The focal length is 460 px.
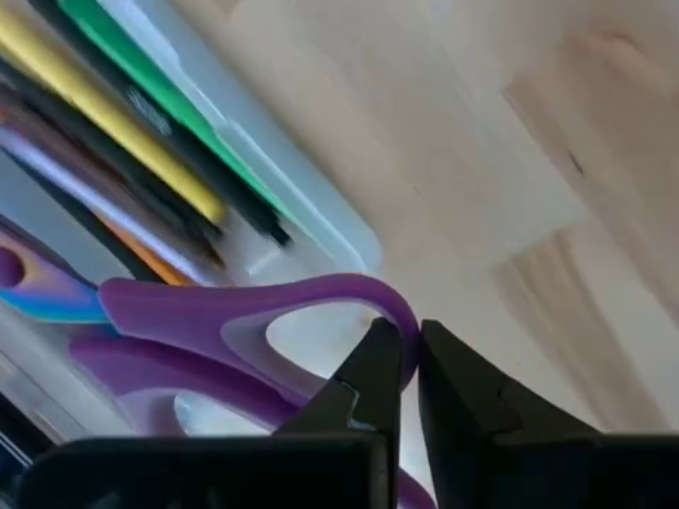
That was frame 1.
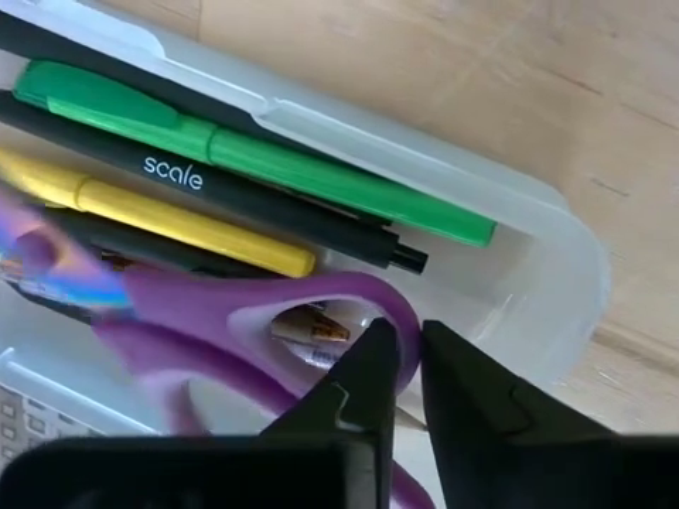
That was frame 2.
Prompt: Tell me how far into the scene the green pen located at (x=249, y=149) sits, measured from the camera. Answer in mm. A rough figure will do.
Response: I'd estimate 123 mm.

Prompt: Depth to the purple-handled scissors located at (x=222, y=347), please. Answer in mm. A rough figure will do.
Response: Roughly 126 mm from the viewpoint.

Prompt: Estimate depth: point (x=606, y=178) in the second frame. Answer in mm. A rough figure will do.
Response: Approximately 111 mm.

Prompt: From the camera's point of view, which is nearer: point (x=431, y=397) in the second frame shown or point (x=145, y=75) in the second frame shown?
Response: The nearer one is point (x=431, y=397) in the second frame shown.

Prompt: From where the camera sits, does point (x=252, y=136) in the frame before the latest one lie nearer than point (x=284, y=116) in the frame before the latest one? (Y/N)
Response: Y.

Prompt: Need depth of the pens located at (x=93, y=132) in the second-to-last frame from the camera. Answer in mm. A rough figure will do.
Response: Depth: 198 mm.

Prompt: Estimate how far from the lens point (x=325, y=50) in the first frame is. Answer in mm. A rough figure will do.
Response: Point (x=325, y=50) in the first frame sits about 169 mm away.

